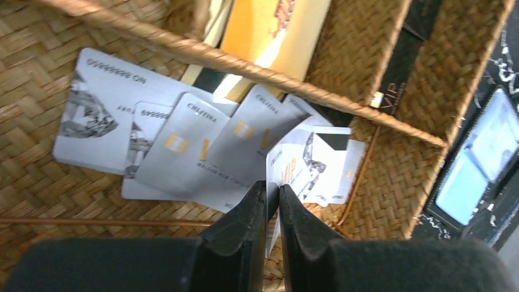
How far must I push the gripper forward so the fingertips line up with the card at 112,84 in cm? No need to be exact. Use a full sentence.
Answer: To be level with the card at 112,84, the gripper must still advance 3 cm.
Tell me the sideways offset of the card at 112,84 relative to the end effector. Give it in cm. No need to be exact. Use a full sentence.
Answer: Relative to the jaws, the side-to-side position of the card at 112,84 is 8 cm to the left.
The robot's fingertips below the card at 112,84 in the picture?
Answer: Yes.
